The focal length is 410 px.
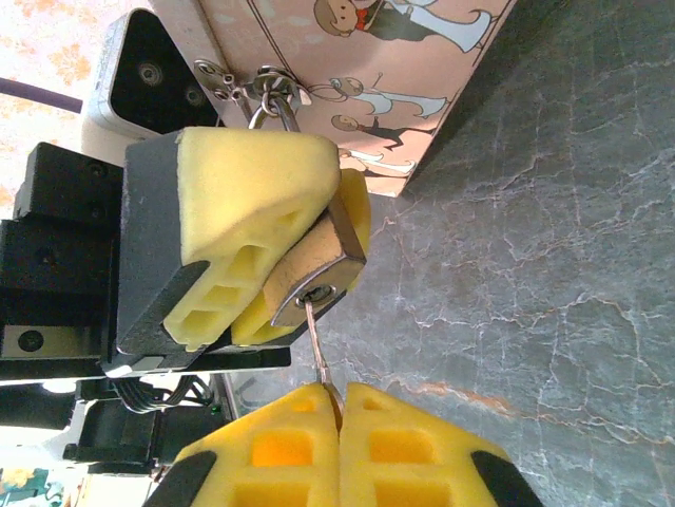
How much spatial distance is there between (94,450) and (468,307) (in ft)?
1.23

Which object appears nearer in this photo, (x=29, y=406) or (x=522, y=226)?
(x=522, y=226)

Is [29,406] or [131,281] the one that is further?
[29,406]

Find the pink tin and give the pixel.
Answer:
[422, 63]

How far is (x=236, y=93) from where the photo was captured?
0.13 metres

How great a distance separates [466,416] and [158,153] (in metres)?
0.15

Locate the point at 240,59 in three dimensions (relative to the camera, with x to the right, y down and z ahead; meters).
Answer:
(-0.030, -0.056, 0.121)

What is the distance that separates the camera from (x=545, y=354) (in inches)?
5.52

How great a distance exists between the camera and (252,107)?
142 mm

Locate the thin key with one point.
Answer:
(320, 355)

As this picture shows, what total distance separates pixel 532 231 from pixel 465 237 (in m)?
0.04

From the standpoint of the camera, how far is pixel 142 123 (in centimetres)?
14.8

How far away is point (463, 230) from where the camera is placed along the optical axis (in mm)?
191

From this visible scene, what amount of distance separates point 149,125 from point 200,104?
0.076 ft

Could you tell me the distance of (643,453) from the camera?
109 millimetres

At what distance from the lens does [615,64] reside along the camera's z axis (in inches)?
5.53

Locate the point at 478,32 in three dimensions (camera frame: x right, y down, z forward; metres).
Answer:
(0.032, -0.051, 0.095)

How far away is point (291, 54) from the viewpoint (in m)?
0.12

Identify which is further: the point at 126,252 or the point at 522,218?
the point at 522,218

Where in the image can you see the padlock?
(316, 259)
